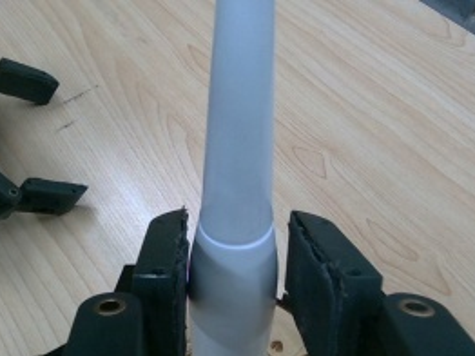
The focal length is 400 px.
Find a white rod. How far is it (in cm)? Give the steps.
Pixel: (232, 276)
Endpoints: (200, 217), (272, 217)
Apparent span = 272 − 200 = 72 px
True span ≈ 1.6 cm
Distance = focal length × true span ÷ apparent span = 400 × 1.6 ÷ 72 = 8.9 cm
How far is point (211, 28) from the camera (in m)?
0.323
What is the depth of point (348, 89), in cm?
29.1
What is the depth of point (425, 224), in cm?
24.3
